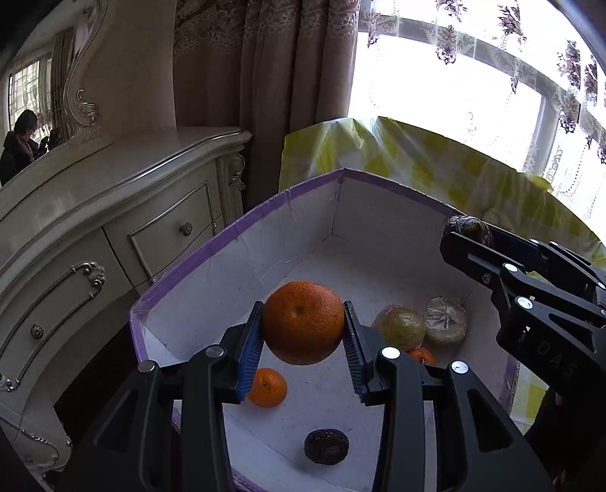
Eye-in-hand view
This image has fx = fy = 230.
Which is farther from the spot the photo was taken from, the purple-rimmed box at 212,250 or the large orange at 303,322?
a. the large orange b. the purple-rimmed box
b.
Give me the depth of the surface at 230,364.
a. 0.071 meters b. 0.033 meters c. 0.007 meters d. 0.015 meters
a.
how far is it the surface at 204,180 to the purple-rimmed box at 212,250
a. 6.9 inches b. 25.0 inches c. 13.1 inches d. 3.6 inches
c.
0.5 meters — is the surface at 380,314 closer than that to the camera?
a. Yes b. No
a.
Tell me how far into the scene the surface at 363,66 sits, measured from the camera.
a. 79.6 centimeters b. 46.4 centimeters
b.
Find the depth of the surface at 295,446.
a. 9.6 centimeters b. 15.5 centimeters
b.
